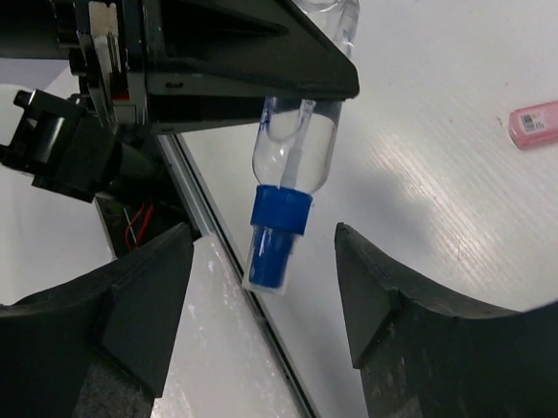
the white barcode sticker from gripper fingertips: 224 millimetres.
